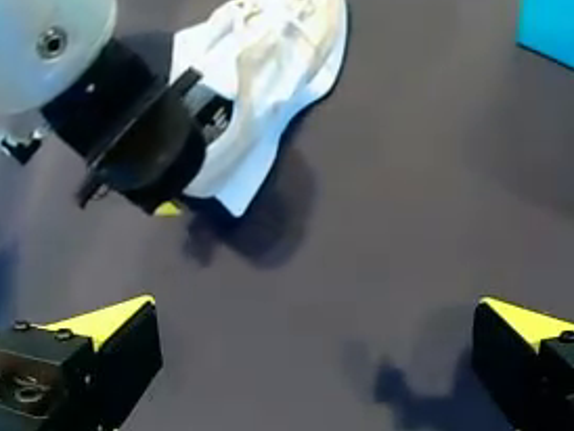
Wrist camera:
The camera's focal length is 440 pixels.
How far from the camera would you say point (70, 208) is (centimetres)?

51.5 cm

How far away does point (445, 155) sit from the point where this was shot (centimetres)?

37.7 cm

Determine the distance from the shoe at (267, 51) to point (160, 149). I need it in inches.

6.4 in

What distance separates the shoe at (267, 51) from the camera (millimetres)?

357 mm

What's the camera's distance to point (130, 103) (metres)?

0.252 m

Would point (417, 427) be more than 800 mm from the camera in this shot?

No

